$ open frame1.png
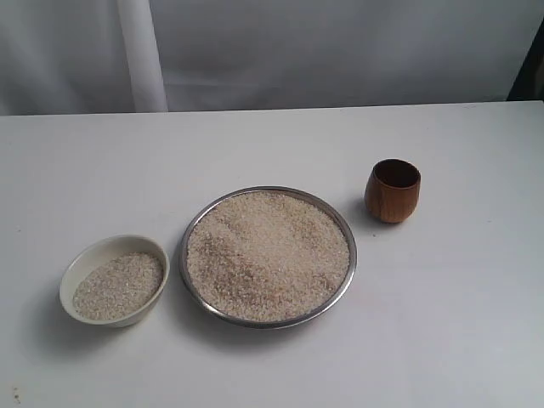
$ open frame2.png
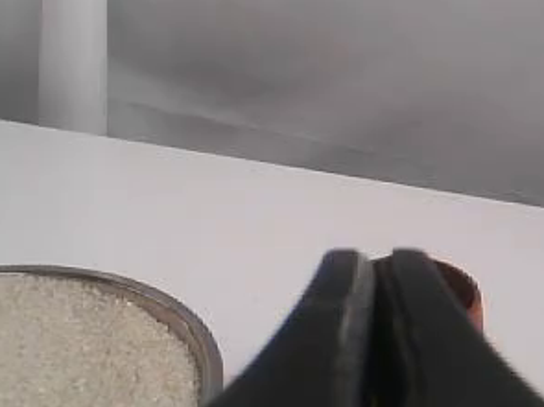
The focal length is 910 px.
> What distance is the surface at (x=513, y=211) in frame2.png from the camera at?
70.6 centimetres
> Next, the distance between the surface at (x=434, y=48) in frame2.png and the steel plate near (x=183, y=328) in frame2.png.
43.4 centimetres
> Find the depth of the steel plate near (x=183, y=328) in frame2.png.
50.3 centimetres
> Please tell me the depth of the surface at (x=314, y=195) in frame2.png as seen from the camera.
72.3 centimetres
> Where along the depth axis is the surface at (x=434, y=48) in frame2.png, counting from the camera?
82.8 centimetres
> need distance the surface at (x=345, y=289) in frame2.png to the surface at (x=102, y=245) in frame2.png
54.5 centimetres
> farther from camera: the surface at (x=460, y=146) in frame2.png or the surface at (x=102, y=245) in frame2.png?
the surface at (x=460, y=146) in frame2.png
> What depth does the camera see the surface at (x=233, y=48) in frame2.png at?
91.6 centimetres
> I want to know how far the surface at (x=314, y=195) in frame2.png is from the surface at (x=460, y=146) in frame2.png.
20.1 centimetres
